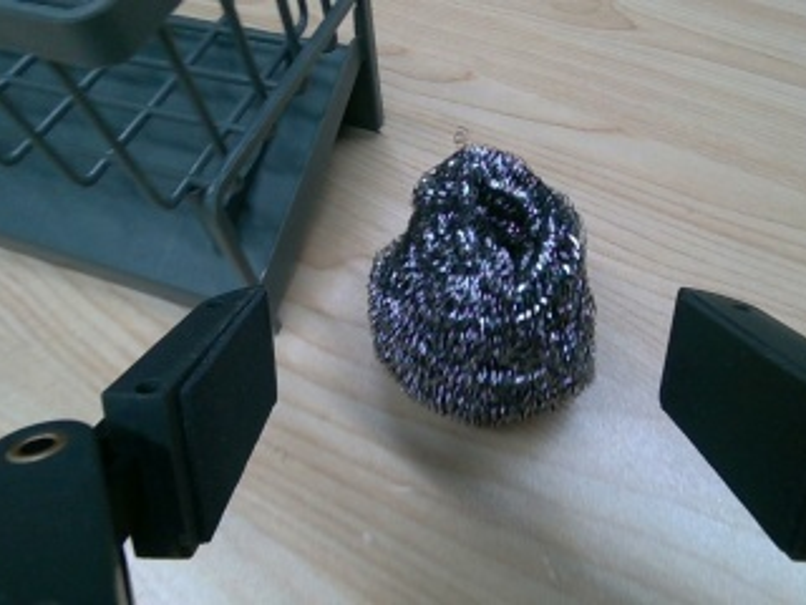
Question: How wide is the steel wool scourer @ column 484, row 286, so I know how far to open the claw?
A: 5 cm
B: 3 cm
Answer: A

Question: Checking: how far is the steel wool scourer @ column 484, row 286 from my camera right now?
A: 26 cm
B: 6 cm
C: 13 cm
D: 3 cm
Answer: C

